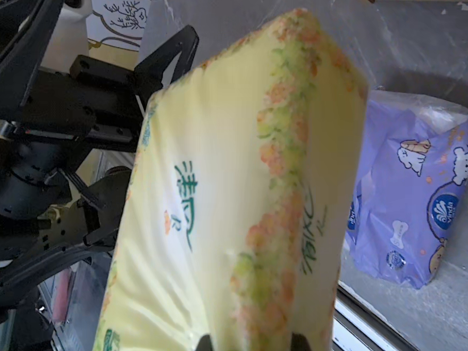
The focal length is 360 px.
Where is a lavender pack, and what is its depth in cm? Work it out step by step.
Position in the image: (414, 187)
Edge pixels: (377, 277), (430, 97)
Apparent span = √((430 − 377)² + (277 − 97)²) = 188 px
True span ≈ 14.4 cm
Distance = focal length × true span / apparent span = 360 × 14.4 / 188 = 27.6 cm
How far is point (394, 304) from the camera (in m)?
0.336
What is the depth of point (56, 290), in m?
0.805
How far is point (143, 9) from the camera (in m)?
0.695
